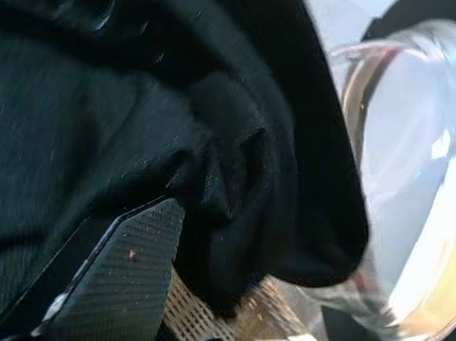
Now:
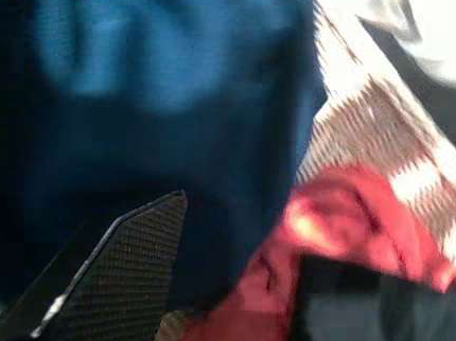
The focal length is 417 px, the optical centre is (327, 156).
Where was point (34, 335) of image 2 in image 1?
on the gripper
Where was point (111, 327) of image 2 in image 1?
on the gripper
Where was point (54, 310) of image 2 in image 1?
on the gripper
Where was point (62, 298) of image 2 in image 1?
on the gripper
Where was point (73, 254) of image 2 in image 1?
on the gripper
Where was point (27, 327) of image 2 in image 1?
on the gripper
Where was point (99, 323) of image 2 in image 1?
on the gripper
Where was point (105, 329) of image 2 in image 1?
on the gripper
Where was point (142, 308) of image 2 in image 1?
on the gripper
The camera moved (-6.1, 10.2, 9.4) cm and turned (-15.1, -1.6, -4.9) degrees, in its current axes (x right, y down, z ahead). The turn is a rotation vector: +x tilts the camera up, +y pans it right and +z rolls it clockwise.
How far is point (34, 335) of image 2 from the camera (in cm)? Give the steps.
Same point in image 1: it moves with the camera, so can't triangulate
Depth ≈ 5.4 cm
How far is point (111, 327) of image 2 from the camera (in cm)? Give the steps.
Same point in image 1: it moves with the camera, so can't triangulate
Depth ≈ 7.1 cm
